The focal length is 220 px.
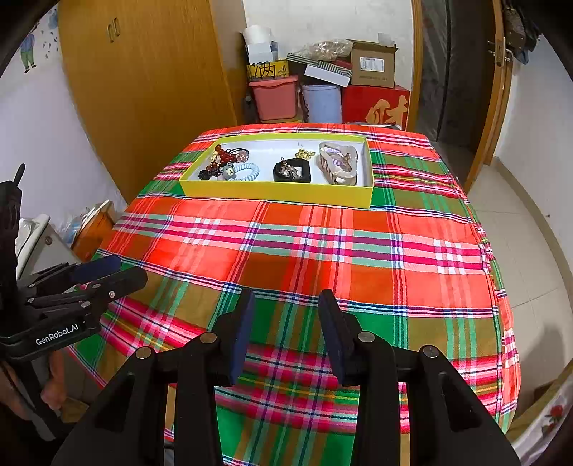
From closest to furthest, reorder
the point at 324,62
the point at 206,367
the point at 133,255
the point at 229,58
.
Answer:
the point at 206,367 < the point at 133,255 < the point at 229,58 < the point at 324,62

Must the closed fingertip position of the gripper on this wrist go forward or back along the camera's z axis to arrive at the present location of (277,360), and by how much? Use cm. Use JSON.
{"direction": "forward", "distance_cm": 3.4}

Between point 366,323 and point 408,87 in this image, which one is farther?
point 408,87

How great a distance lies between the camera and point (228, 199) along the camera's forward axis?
1.006 ft

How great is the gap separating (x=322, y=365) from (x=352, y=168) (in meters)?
0.233

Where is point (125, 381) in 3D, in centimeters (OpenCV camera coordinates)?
(-5.4, 4.8, 4.8)

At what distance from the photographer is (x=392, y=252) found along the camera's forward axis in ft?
0.711

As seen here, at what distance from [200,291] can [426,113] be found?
1911mm

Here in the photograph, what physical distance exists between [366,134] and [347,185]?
0.222m

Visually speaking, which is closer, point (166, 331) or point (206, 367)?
point (206, 367)

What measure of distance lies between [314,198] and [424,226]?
0.476ft

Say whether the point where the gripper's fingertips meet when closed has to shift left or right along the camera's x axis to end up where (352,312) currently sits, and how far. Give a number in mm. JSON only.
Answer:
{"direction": "right", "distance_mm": 60}

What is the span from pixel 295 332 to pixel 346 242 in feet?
0.364

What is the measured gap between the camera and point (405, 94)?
86.9cm

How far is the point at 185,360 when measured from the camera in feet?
0.206

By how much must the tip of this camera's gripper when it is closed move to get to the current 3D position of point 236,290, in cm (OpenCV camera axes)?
(-4.9, 1.3, 8.2)

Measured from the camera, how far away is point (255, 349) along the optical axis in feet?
0.564

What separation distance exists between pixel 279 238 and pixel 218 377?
0.193 meters

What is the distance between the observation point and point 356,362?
67 millimetres

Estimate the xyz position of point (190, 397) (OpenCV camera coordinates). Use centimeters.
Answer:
(-2.7, 4.5, 4.8)

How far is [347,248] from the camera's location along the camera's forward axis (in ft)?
0.750

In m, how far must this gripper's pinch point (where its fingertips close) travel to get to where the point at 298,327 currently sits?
0.066

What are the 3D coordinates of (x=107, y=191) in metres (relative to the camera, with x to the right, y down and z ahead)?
(-0.994, -0.276, 0.918)

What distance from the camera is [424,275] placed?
0.194 m

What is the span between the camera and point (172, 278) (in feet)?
0.752

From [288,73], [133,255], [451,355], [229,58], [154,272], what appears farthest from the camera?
[288,73]

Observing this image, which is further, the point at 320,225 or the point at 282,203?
the point at 282,203
